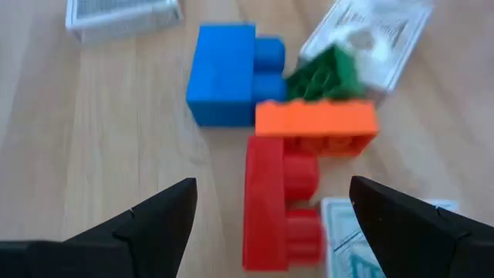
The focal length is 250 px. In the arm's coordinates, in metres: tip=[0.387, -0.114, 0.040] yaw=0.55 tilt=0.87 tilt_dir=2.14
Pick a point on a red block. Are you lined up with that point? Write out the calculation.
Red block: at (272, 202)
Where the gripper would land if lowered straight down: (271, 190)
Gap right in the picture ≈ 0.000 m
Gap up in the picture ≈ -0.006 m
Picture right, in the arm's axes = (cos(yaw), sin(yaw)) = (cos(0.55), sin(0.55)) = (0.853, 0.523)
Picture up, in the arm's axes = (-sin(yaw), cos(yaw)) = (-0.523, 0.853)
Move = gap right * picture right + gap up * picture up = 0.000 * (0.853, 0.523) + (-0.006) * (-0.523, 0.853) = (0.003, -0.005) m
Target = tip + move = (0.387, -0.114) + (0.003, -0.005) = (0.390, -0.119) m
Length of the move = sqrt(0.003^2 + (-0.005)^2) = 0.006 m
Lined up (within 0.02 m)? 0.006 < 0.02, so yes
